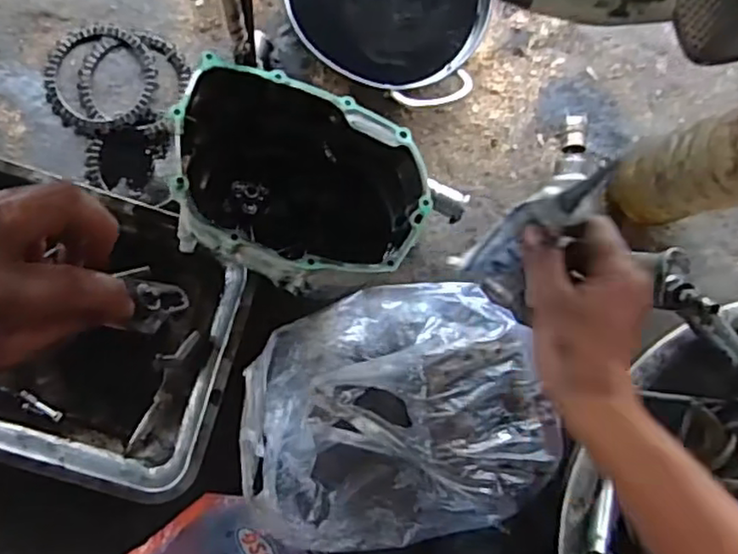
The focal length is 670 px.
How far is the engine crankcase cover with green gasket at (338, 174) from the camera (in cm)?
63.7
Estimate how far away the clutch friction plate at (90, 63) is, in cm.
69.1
